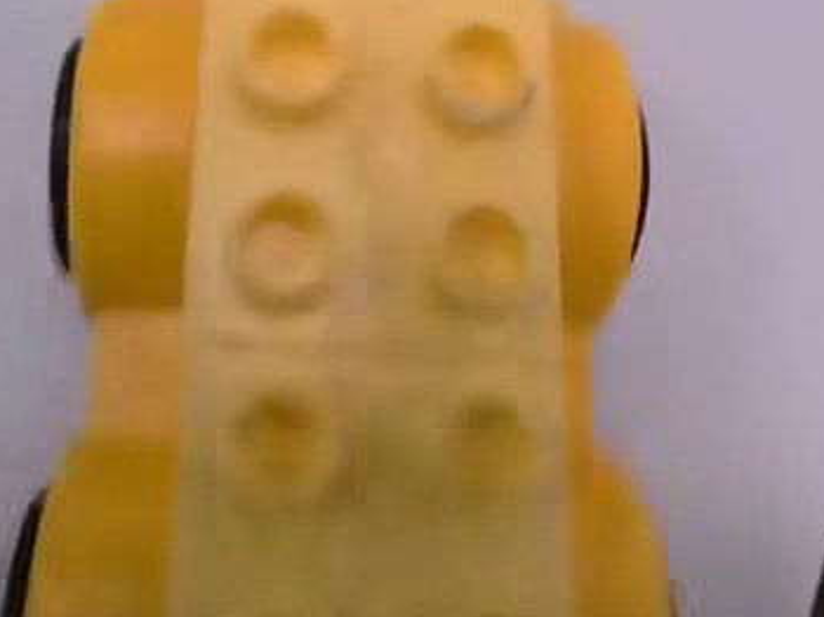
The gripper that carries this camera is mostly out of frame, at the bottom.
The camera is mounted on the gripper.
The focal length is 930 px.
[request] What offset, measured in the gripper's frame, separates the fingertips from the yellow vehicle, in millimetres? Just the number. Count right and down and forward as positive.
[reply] -3, -21, -17
